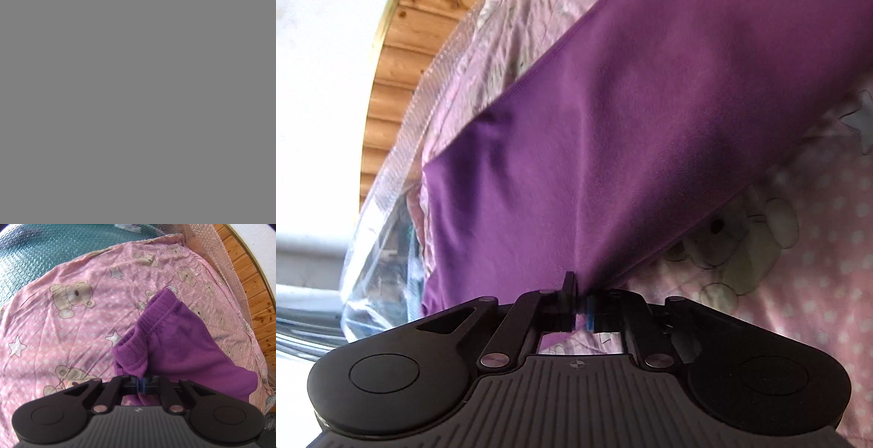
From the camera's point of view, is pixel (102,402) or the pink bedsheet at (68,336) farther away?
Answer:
The pink bedsheet at (68,336) is more distant.
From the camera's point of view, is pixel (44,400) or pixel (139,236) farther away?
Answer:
Pixel (139,236) is more distant.
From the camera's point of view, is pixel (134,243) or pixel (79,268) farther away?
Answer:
Pixel (134,243) is more distant.
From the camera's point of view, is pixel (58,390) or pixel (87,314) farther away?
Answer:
Pixel (87,314) is more distant.
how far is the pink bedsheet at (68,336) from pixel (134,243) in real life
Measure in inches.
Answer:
My estimate is 10.6 inches.
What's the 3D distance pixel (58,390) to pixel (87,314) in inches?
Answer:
Looks like 4.1 inches.
